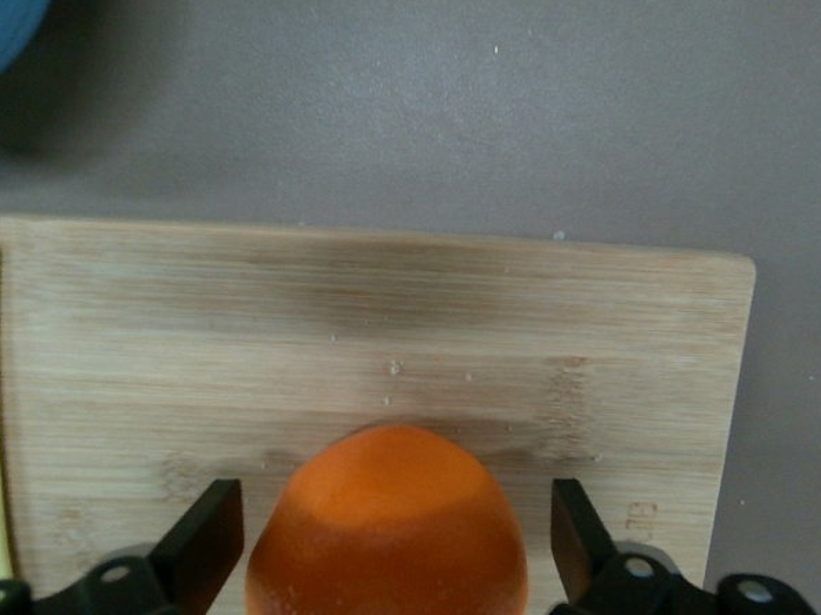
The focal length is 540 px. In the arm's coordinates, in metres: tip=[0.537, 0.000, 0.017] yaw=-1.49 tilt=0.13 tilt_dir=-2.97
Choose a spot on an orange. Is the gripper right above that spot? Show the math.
Orange: at (386, 525)
Spot straight below the gripper: (397, 491)
Offset right in the picture ≈ 0.000 m
Offset up in the picture ≈ 0.015 m (as if seen from straight overhead; perspective puts the point's pixel below the landing spot)
Picture right, in the arm's axes = (cos(yaw), sin(yaw)) = (cos(-1.49), sin(-1.49)) = (0.081, -0.997)
Picture up, in the arm's axes = (-sin(yaw), cos(yaw)) = (0.997, 0.081)
Move = offset right * picture right + offset up * picture up = 0.000 * (0.081, -0.997) + 0.015 * (0.997, 0.081) = (0.015, 0.001) m
Target = tip + move = (0.537, 0.000) + (0.015, 0.001) = (0.552, 0.001) m
Distance to move = sqrt(0.015^2 + 0.001^2) = 0.015 m
Lined up (within 0.02 m)? 0.015 < 0.02, so yes
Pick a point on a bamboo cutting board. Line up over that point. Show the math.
Bamboo cutting board: at (400, 311)
Spot straight below the gripper: (397, 491)
Offset right in the picture ≈ 0.002 m
Offset up in the picture ≈ 0.054 m
Picture right, in the arm's axes = (cos(yaw), sin(yaw)) = (cos(-1.49), sin(-1.49)) = (0.081, -0.997)
Picture up, in the arm's axes = (-sin(yaw), cos(yaw)) = (0.997, 0.081)
Move = offset right * picture right + offset up * picture up = 0.002 * (0.081, -0.997) + 0.054 * (0.997, 0.081) = (0.054, 0.002) m
Target = tip + move = (0.537, 0.000) + (0.054, 0.002) = (0.591, 0.002) m
Distance to move = sqrt(0.054^2 + 0.002^2) = 0.054 m
Lined up already (within 0.02 m)? 0.054 >= 0.02, so no
